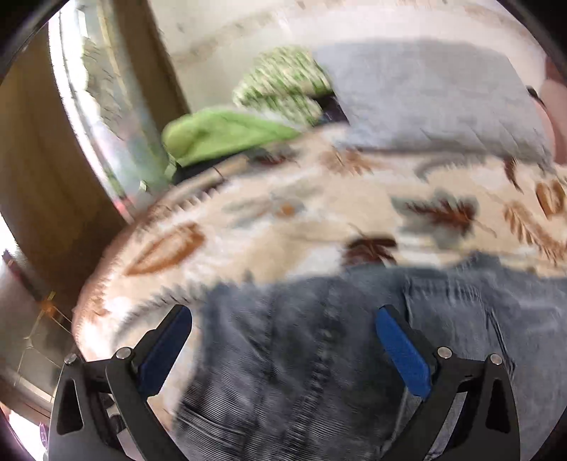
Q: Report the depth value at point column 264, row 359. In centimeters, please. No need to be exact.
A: Approximately 12 cm.
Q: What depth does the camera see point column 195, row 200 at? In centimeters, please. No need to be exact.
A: Its depth is about 42 cm.
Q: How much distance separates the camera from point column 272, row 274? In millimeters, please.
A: It's 219 mm away.
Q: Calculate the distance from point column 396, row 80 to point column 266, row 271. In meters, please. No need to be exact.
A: Approximately 0.49 m.
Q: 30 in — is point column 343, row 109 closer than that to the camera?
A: Yes
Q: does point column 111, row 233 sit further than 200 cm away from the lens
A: No
